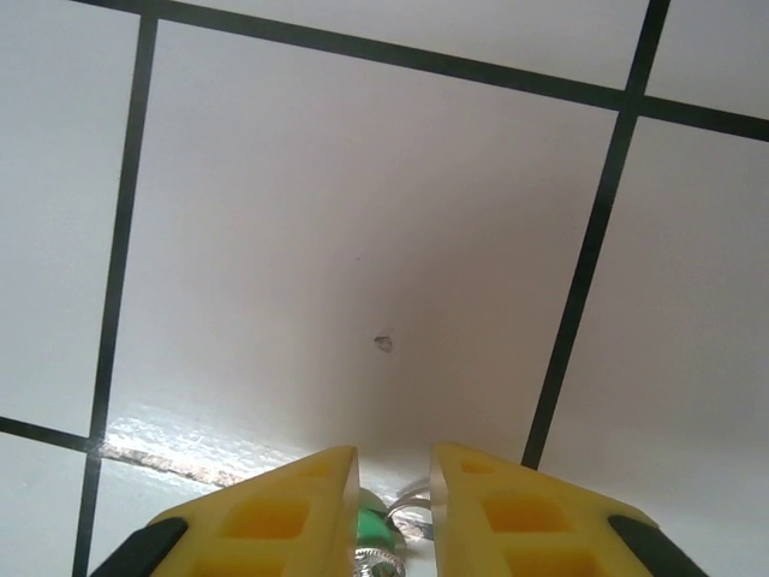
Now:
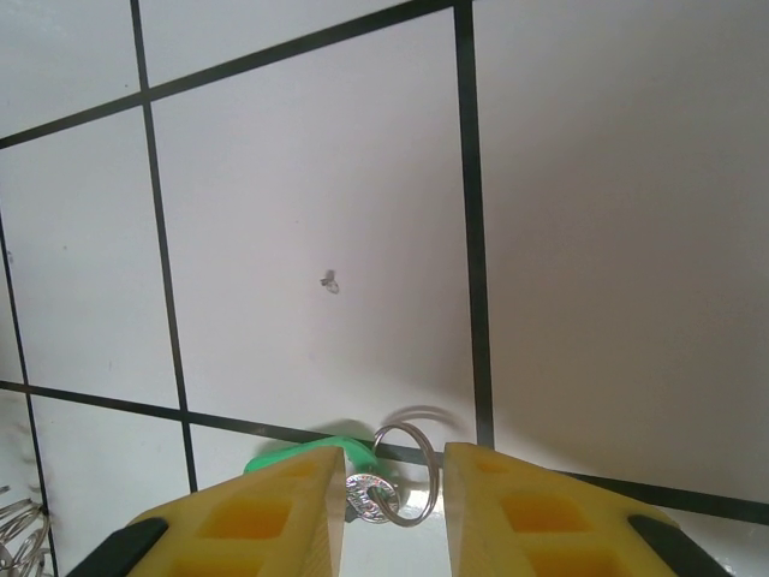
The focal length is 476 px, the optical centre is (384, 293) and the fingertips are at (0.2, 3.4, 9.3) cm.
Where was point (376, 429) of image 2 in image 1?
[392, 501]
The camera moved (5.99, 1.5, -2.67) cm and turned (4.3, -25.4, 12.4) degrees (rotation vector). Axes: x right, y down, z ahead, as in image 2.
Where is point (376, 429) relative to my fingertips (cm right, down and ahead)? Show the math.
Match in image 1: (392, 501)
Lens distortion: small
Without the rotation = (392, 501) rotated by (-4.3, 25.4, -12.4) degrees = (684, 546)
Parallax in x = 684 − 376 = 308 px
Pixels from centre = 684 − 384 = 300 px
Depth = (focal length × move right − pixels from centre × move ahead) / parallax = (476 × 5.99 − 300 × (-2.67)) / 308 = (2851.24 − (-801)) / 308 = 3652.24 / 308 = 11.9 cm
Right of the camera = (x − centre x) × depth / focal length = (376 − 384) × 11.9 / 476 = -0.2 cm
Down from the camera = (y − centre y) × depth / focal length = (429 − 293) × 11.9 / 476 = 3.4 cm
From the fingertips = (right, down, depth) − fingertips = (-0.2, 3.4, 11.9) − (0.2, 3.4, 9.3) = (-0.4, 0.0, 2.6) cm
Between the fingers? no
